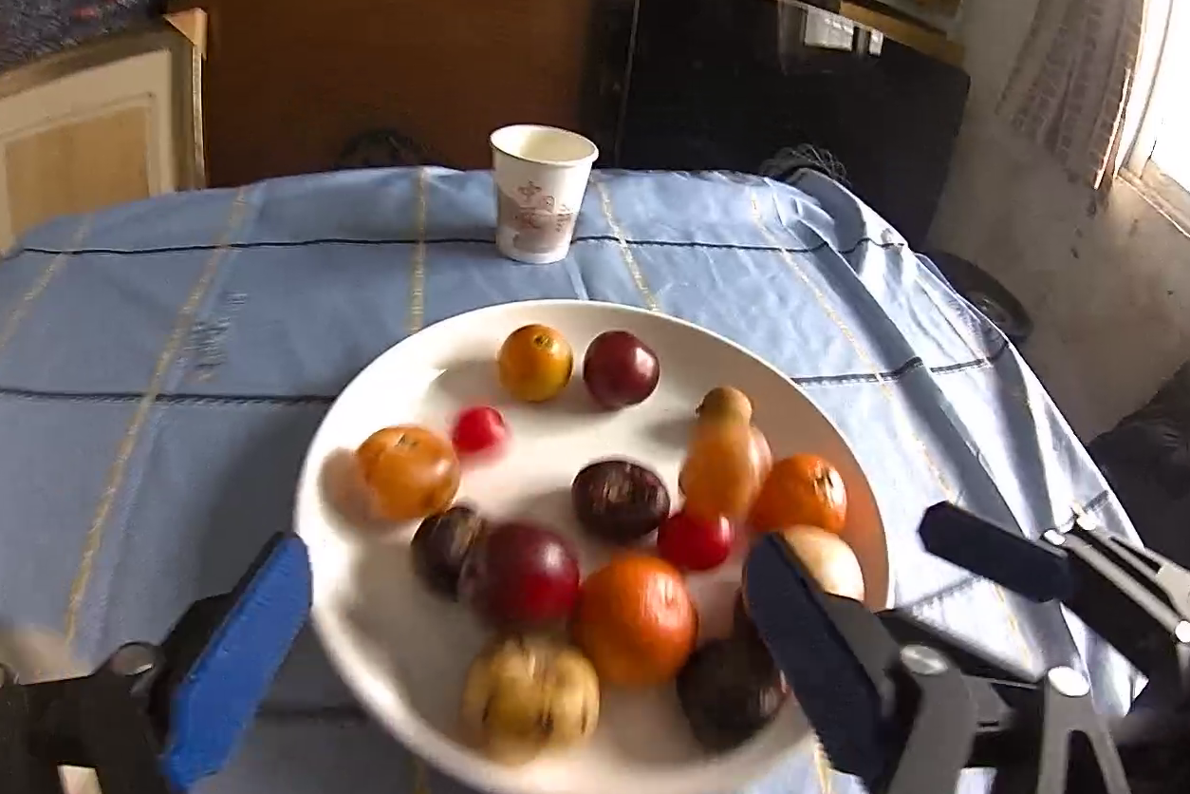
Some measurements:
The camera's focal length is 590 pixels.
<question>To pick up the paper cup, how wide is it across in centimeters?</question>
<answer>5.9</answer>
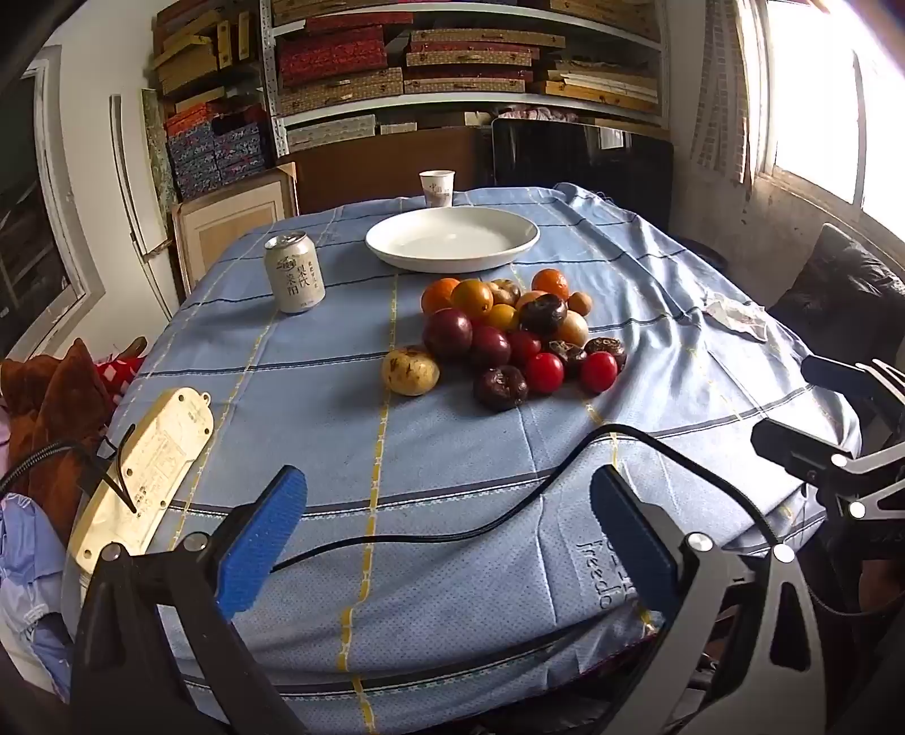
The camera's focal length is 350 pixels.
<question>To pick up the small red fruit @ 544,371, how wide is it across in centimeters?</question>
<answer>3.1</answer>
